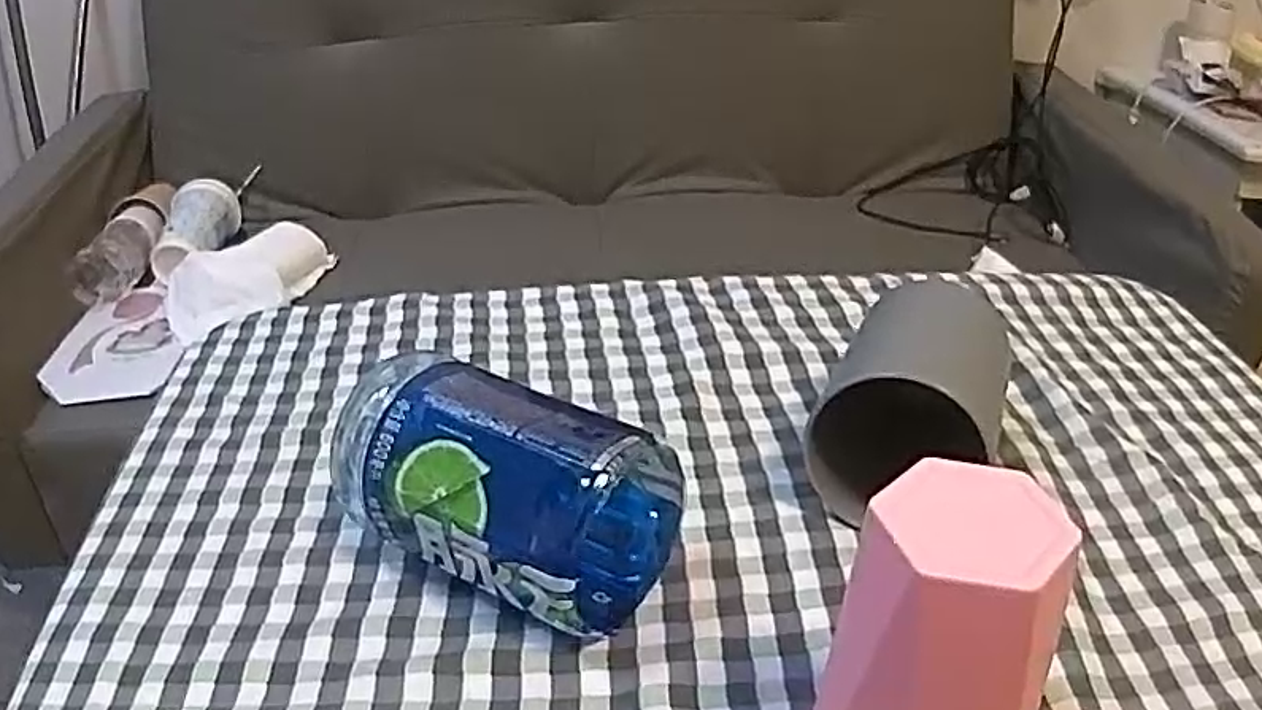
**Question:** From the camera's view, does putting your hand on the left side of the blue bottle at [542, 502] and pushing move the blue bottle at [542, 502] toward the grey round cup at [921, 374]?
**Answer:** Yes.

**Question:** To tow the pink hexagonal cup at [965, 567] farther from the blue bottle at [542, 502], which way should the robot drag it, right or left?
**Answer:** Right.

**Question:** Suppose someone pokes the pink hexagonal cup at [965, 567] so it slides right in the picture; does it go toward the centre or away from the centre of the frame?
**Answer:** Away from the centre.

**Question:** In 'the pink hexagonal cup at [965, 567] is ___ the camera than the grey round cup at [921, 374]', which phrase, farther from or closer to, would make the sentence right?
**Answer:** Closer to.

